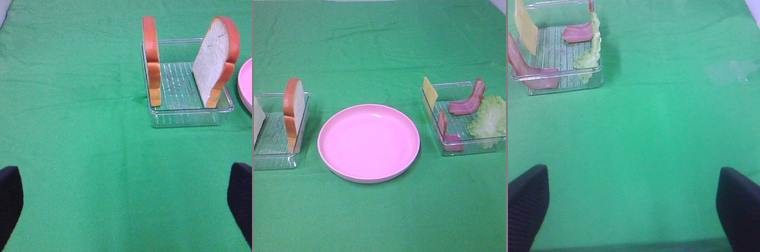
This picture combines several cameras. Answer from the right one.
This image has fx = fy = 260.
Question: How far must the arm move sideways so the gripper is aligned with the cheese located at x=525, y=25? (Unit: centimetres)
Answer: left: 18.1 centimetres

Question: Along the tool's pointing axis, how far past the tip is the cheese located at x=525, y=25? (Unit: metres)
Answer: 0.388 metres

